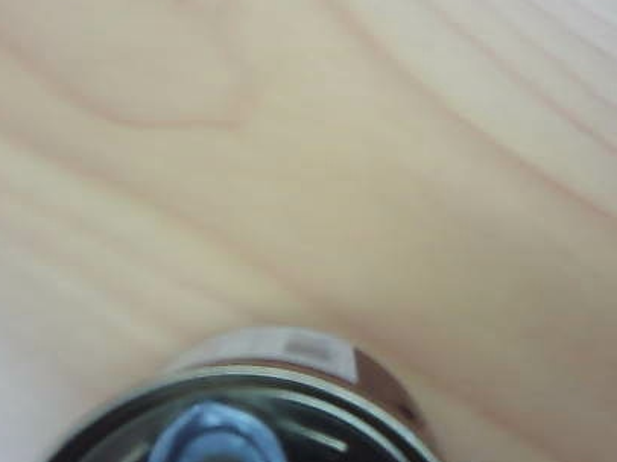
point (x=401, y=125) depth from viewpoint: 0.114 m
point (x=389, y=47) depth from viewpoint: 0.113 m
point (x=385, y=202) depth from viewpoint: 0.115 m
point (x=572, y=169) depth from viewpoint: 0.113 m
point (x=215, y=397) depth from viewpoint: 0.077 m
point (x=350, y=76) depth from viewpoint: 0.114 m
